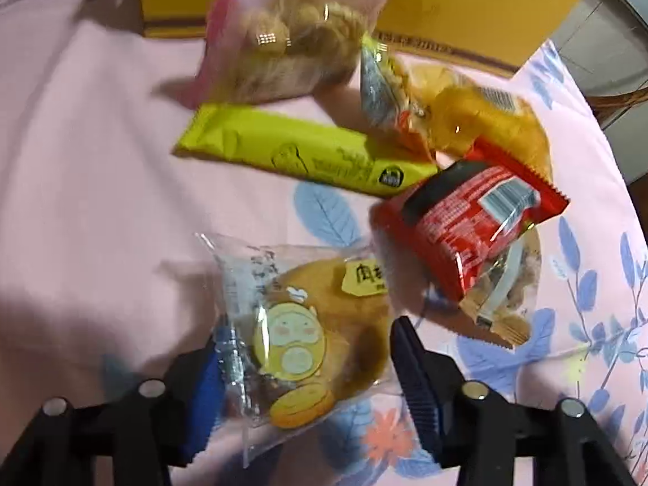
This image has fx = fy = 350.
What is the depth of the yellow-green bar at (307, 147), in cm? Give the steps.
Real size ≈ 3.0 cm
Edge pixels: (301, 180), (313, 121)
Apparent size = √((313 - 301)² + (180 - 121)²) = 60 px
Distance from the camera = focal length · real size / apparent size = 350 · 3.0 / 60 = 17.5 cm
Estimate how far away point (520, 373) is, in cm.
16.1
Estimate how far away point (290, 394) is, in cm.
10.0
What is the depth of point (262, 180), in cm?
16.8
